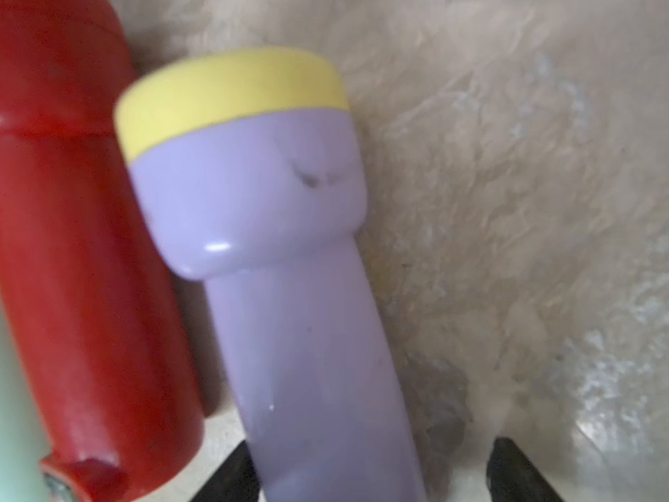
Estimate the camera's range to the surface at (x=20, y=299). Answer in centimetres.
9.7 cm.
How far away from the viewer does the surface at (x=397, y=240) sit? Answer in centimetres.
9.8 cm.
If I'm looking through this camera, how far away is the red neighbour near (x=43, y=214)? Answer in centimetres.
9.4 cm.
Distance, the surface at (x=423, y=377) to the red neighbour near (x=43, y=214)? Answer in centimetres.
10.0 cm.
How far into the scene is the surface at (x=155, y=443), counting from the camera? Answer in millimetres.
102 mm.
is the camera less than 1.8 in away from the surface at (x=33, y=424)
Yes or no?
No.
